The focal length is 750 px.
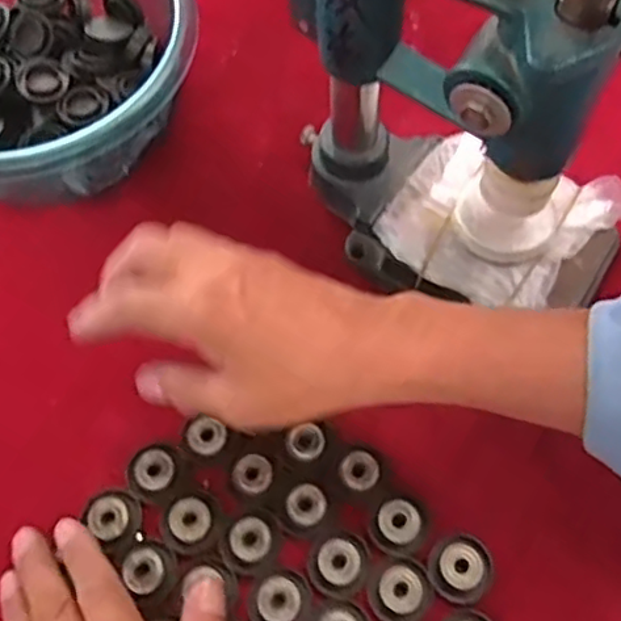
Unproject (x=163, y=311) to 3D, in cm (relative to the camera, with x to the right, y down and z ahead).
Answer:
(-6.5, 0.0, 33.6)

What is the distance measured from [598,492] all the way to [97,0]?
47.0cm

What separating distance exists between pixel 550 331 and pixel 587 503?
12.1 cm

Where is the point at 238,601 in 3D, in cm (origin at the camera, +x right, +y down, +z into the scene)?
(-3.7, 15.1, 40.0)

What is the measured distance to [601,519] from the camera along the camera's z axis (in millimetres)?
406

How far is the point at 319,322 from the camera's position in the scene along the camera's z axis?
1.083 ft

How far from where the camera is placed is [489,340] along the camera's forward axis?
339mm

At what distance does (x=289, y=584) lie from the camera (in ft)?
1.305

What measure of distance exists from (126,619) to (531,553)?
208mm

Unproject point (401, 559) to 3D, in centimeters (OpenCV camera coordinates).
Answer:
(4.8, 13.0, 40.1)

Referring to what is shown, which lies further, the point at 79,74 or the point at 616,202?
the point at 79,74

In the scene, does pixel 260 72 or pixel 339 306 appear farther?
pixel 260 72

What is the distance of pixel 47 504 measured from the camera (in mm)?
414

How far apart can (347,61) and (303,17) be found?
0.036 metres

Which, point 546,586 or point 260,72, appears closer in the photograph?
point 546,586

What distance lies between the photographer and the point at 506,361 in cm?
33.3

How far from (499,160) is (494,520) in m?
0.193

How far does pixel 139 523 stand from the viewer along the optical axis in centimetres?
42.5

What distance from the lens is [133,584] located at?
0.396 meters

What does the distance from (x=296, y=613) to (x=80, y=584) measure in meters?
0.107

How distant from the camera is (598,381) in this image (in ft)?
1.073

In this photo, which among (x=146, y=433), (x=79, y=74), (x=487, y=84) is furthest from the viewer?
(x=79, y=74)

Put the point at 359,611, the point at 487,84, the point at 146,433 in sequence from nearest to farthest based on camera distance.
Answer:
the point at 487,84, the point at 359,611, the point at 146,433
